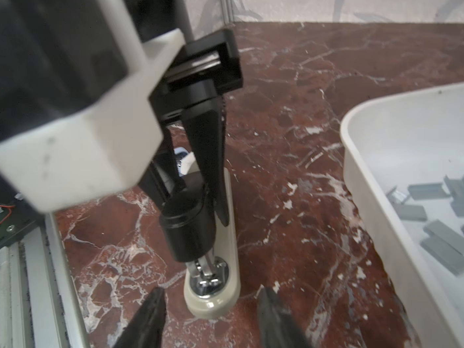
Question: Moving the stapler at <211, 292> horizontally to reach the staples at <450, 236>: right or left?
Answer: Right

Question: Compared with the staples at <450, 236>, is the stapler at <211, 292> down or up in the picture?
Answer: Down

Question: Moving the gripper 5.9 cm ahead, are its fingertips carried past the stapler at <211, 292>?
Answer: Yep

